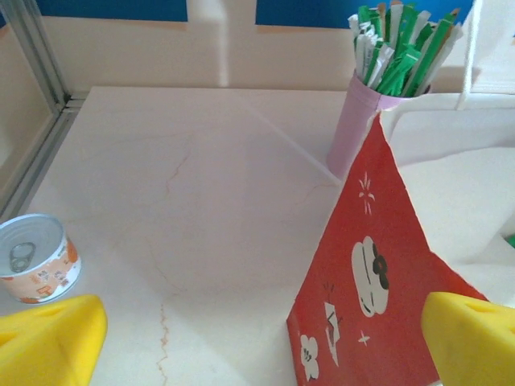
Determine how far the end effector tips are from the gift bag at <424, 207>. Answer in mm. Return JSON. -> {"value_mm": 175}
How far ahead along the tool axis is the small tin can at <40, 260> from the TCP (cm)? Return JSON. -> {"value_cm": 17.4}
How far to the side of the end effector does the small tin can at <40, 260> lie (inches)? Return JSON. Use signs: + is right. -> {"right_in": -8.4}
